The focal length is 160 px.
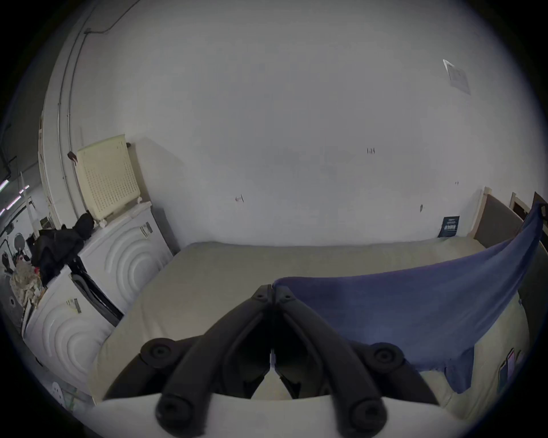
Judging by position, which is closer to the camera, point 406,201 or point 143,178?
point 406,201

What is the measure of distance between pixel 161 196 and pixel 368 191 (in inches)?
48.04

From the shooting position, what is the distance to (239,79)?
1.707 ft

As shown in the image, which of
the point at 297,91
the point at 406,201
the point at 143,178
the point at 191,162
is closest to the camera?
the point at 297,91

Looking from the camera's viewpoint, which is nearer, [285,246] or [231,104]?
[231,104]

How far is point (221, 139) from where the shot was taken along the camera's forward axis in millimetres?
676

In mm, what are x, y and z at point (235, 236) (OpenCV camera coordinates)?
(-231, 101, 935)

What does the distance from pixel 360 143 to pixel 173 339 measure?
105.4 centimetres

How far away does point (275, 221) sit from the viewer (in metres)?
0.832

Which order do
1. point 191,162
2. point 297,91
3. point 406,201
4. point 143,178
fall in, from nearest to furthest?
point 297,91
point 406,201
point 191,162
point 143,178

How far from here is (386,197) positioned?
65.1 cm

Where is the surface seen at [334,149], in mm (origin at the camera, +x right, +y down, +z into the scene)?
(254, -296, 609)

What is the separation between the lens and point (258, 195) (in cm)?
78.1

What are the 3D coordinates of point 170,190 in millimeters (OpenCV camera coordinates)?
(-657, -188, 878)

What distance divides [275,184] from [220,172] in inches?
11.30

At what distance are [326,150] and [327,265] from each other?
1.626 feet

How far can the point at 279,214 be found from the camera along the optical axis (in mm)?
807

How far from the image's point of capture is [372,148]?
569mm

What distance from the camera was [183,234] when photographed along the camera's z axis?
1.035m

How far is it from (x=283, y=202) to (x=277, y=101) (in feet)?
1.519

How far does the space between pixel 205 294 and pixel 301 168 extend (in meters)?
0.680

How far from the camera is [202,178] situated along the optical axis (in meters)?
0.798

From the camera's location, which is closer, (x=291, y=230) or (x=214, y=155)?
(x=214, y=155)
